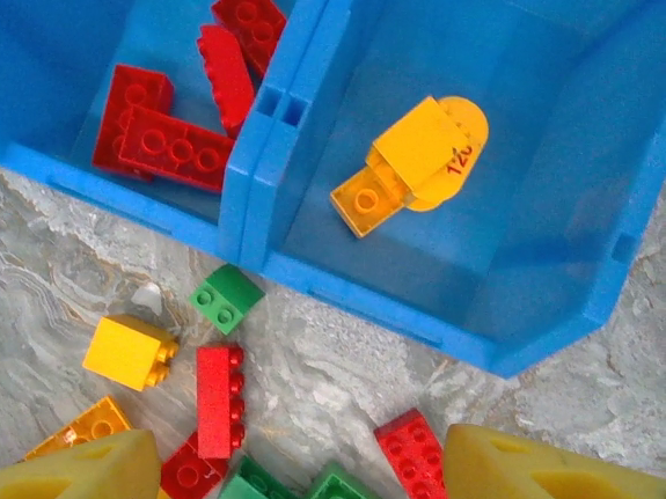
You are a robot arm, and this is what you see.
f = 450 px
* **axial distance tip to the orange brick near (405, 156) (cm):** 15.9
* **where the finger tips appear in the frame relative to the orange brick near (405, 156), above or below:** below
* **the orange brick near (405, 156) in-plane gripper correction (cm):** 5.4 to the right / 3.1 up
